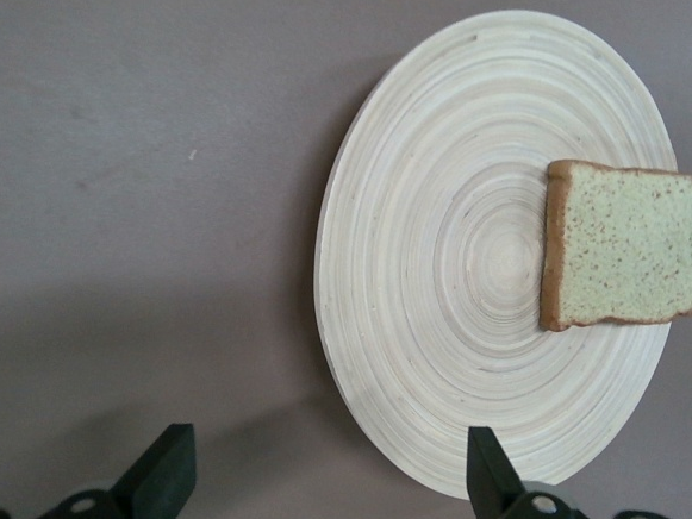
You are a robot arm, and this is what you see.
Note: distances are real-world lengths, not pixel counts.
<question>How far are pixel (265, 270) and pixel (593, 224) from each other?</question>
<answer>Approximately 220 millimeters</answer>
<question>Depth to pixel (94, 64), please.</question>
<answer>Approximately 208 millimeters</answer>
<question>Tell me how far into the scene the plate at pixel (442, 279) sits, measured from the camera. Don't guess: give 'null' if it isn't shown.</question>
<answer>Approximately 282 millimeters</answer>
